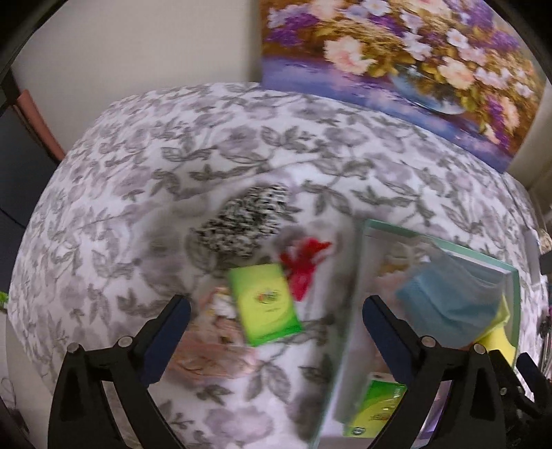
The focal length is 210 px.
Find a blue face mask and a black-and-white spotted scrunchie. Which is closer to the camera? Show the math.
Blue face mask: pixel (451, 298), depth ≈ 10.8 cm
Black-and-white spotted scrunchie: pixel (246, 220), depth ≈ 19.5 cm
Comparison: 10.8 < 19.5
Answer: blue face mask
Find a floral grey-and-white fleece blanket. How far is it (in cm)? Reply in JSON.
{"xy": [108, 247], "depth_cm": 21.3}
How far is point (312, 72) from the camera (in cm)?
28.7
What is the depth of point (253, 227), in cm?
19.4
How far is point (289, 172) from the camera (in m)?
0.233
